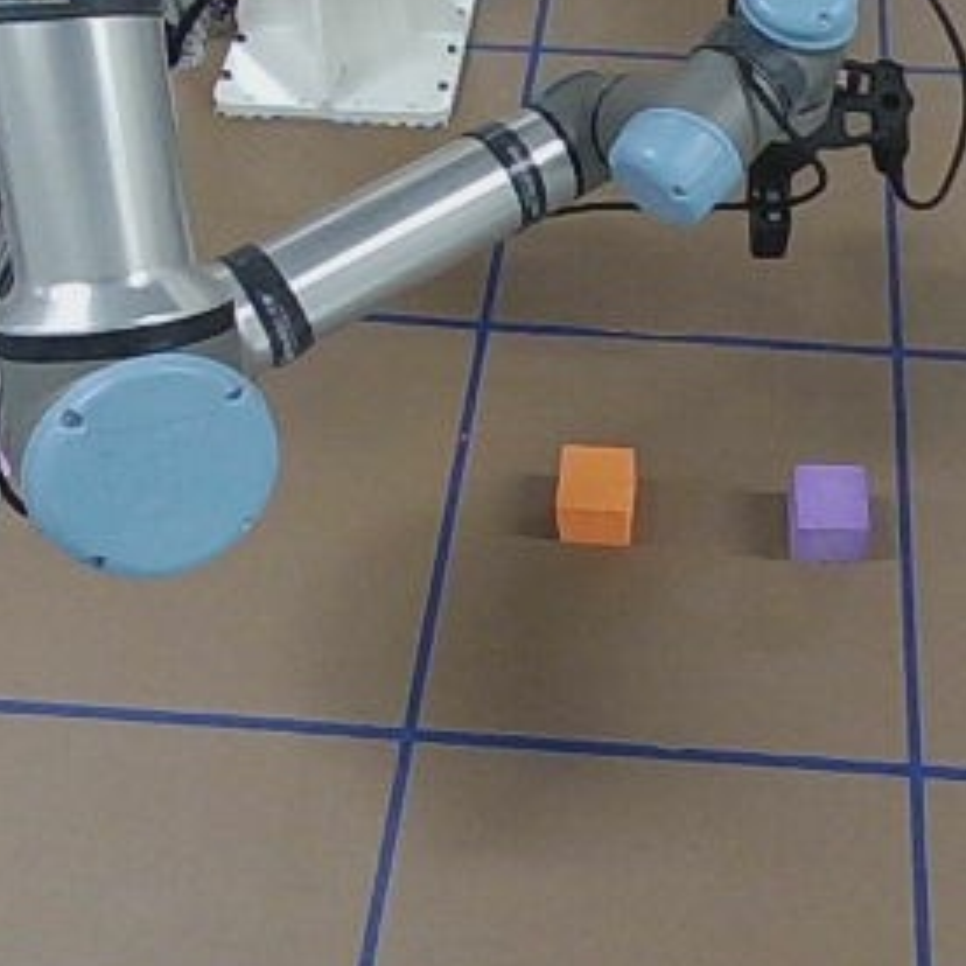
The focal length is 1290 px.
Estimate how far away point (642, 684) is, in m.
1.041
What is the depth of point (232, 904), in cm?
94.7
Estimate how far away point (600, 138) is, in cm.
87.6
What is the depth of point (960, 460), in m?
1.161
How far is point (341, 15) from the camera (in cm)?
137.4
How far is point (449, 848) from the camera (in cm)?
96.6
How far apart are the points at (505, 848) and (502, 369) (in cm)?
44.1
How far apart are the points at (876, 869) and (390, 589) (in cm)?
45.0
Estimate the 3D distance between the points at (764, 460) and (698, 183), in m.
0.418
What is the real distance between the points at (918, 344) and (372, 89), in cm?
66.0
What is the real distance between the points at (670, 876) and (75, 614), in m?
0.536
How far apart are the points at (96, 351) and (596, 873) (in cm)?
56.3
